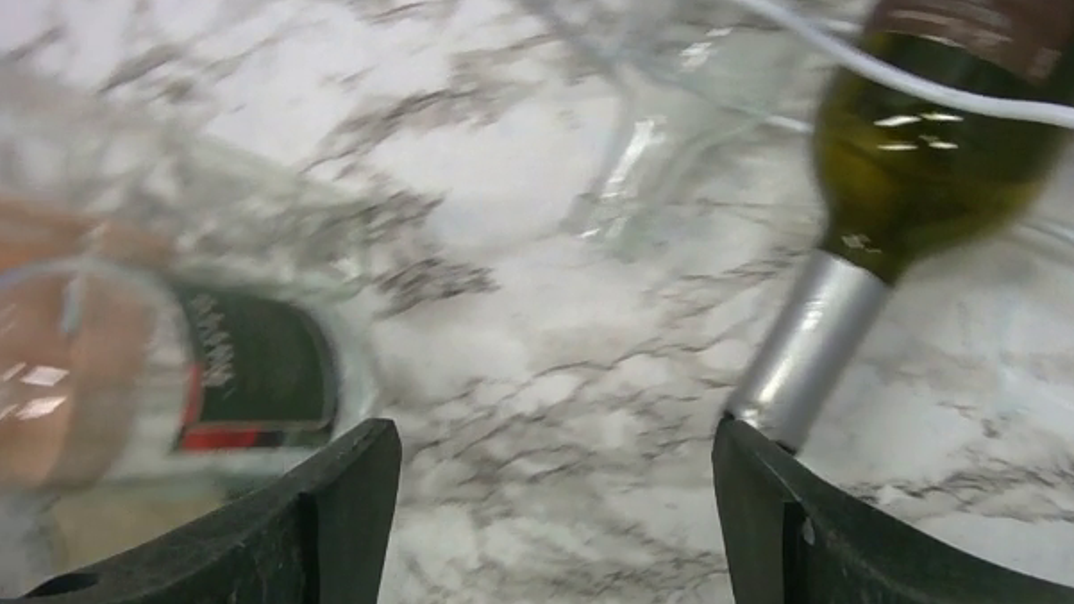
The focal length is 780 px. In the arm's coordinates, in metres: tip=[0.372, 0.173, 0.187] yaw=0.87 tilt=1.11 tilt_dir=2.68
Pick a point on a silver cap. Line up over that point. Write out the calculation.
Silver cap: at (837, 295)
Going straight down, the gripper lands at: (766, 456)
Offset right in the picture ≈ 0.039 m
Offset up in the picture ≈ 0.047 m
Picture right, in the arm's axes = (cos(yaw), sin(yaw)) = (cos(0.87), sin(0.87)) = (0.645, 0.764)
Picture up, in the arm's axes = (-sin(yaw), cos(yaw)) = (-0.764, 0.645)
Move = offset right × picture right + offset up × picture up = 0.039 × (0.645, 0.764) + 0.047 × (-0.764, 0.645) = (-0.011, 0.060) m
New position = tip + move = (0.372, 0.173) + (-0.011, 0.060) = (0.361, 0.233) m
Length of the move = √((-0.011)² + 0.060²) = 0.061 m
Lined up before moving (within 0.02 m)? 0.061 ≥ 0.02, so no
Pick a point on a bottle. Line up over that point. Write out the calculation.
Bottle: at (106, 372)
Going straight down, the gripper lands at: (766, 456)
Offset right in the picture ≈ -0.190 m
Offset up in the picture ≈ 0.030 m
Picture right, in the arm's axes = (cos(yaw), sin(yaw)) = (cos(0.87), sin(0.87)) = (0.645, 0.764)
Picture up, in the arm's axes = (-sin(yaw), cos(yaw)) = (-0.764, 0.645)
Move = offset right × picture right + offset up × picture up = -0.190 × (0.645, 0.764) + 0.030 × (-0.764, 0.645) = (-0.145, -0.126) m
New position = tip + move = (0.372, 0.173) + (-0.145, -0.126) = (0.227, 0.047) m
Length of the move = √((-0.145)² + (-0.126)²) = 0.192 m
Lined up before moving (within 0.02 m)? 0.192 ≥ 0.02, so no
